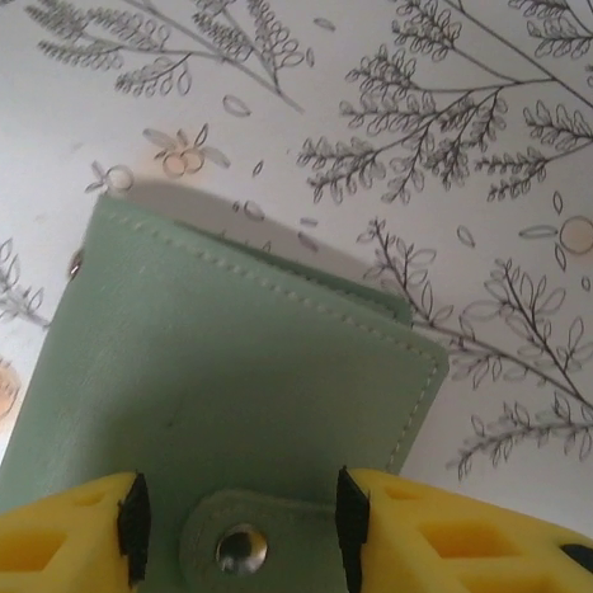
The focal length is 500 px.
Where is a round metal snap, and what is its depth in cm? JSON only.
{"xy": [241, 549], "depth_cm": 10.1}
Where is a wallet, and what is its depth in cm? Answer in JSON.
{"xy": [219, 368], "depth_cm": 9.9}
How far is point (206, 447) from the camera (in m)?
0.099
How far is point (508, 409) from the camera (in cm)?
11.9
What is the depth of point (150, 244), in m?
0.096
